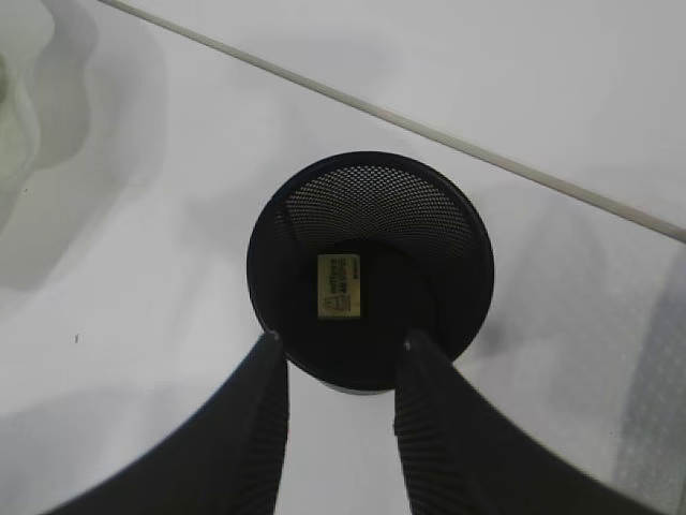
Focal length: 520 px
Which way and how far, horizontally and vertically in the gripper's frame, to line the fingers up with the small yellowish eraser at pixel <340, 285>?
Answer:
Right by 0.2 centimetres and down by 5.8 centimetres
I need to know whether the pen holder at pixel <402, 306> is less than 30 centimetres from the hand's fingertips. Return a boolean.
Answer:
True
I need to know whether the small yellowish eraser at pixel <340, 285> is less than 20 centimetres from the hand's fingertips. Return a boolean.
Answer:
True
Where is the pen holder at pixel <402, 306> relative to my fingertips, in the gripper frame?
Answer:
Right by 3.4 centimetres, down by 7.0 centimetres and forward by 13.0 centimetres
